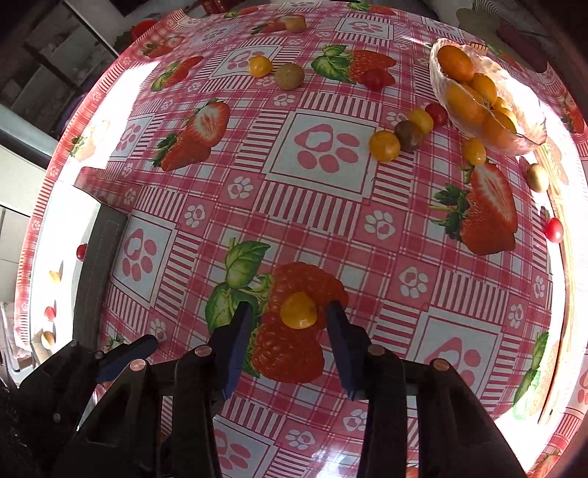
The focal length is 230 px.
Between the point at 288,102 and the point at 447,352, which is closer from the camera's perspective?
the point at 447,352

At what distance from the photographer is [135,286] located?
0.516ft

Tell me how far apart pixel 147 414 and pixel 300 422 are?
101 millimetres

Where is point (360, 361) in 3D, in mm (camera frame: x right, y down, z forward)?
(27, 41, 75)

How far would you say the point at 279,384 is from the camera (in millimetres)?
122

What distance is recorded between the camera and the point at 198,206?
0.516 ft

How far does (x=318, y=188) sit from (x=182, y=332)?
0.136 metres

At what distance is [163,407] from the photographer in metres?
0.133

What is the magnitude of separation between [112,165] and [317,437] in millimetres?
340

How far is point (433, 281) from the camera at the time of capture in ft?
0.378

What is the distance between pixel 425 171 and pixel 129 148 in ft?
0.980

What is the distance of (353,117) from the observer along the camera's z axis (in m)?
0.147

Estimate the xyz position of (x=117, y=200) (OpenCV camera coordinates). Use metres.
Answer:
(-0.181, -0.054, 0.185)

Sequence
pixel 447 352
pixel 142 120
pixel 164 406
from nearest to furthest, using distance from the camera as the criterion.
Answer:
pixel 447 352 → pixel 164 406 → pixel 142 120

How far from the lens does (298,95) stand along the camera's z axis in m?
0.162

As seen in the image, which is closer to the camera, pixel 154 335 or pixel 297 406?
pixel 297 406

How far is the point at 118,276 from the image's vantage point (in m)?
0.163

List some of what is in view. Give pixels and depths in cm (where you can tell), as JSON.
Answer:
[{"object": "yellow tomato", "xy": [298, 310], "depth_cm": 11.4}, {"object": "glass bowl", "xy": [529, 107]}]
